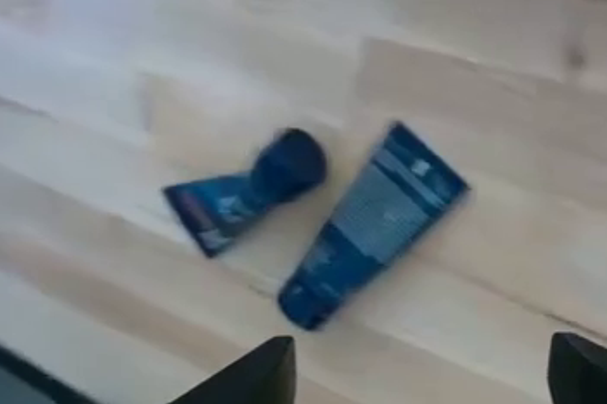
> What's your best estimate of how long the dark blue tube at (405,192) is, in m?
It's about 0.102 metres long.
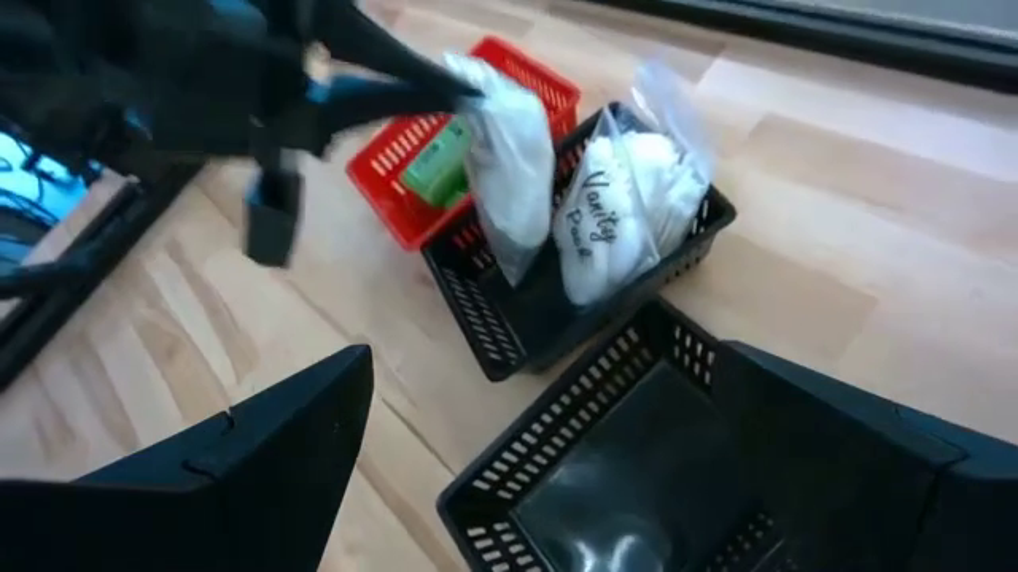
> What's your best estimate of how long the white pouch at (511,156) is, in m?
It's about 0.102 metres long.
